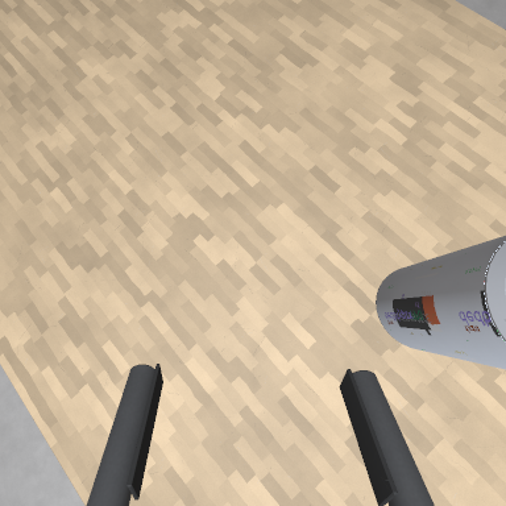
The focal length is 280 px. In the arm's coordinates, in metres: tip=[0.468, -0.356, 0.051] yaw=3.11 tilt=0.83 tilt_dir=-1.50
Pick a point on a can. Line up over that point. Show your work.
Can: at (484, 303)
Going straight down, the gripper lands at: (255, 339)
Gap right in the picture: about 0.097 m
Gap up in the picture: about 0.028 m
Picture right, in the arm's axes = (cos(yaw), sin(yaw)) = (cos(3.11), sin(3.11)) = (-1.000, 0.032)
Picture up, in the arm's axes = (-sin(yaw), cos(yaw)) = (-0.032, -1.000)
Move = gap right * picture right + gap up * picture up = 0.097 * (-1.000, 0.032) + 0.028 * (-0.032, -1.000) = (-0.098, -0.025) m
Target = tip + move = (0.468, -0.356) + (-0.098, -0.025) = (0.370, -0.381) m
Distance to move = sqrt((-0.098)^2 + (-0.025)^2) = 0.101 m
Lined up before the move (within 0.02 m)? 0.101 >= 0.02, so no
